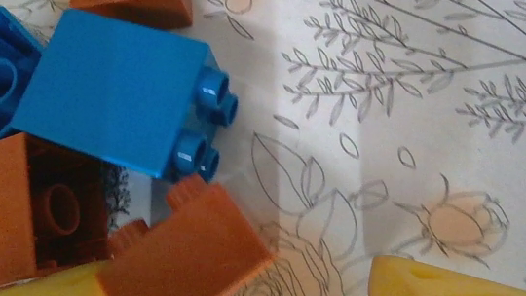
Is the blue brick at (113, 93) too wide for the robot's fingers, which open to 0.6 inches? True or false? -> True.
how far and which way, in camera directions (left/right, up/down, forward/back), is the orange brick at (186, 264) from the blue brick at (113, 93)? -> Right: 0.7 inches, down: 1.3 inches and back: 0.4 inches.
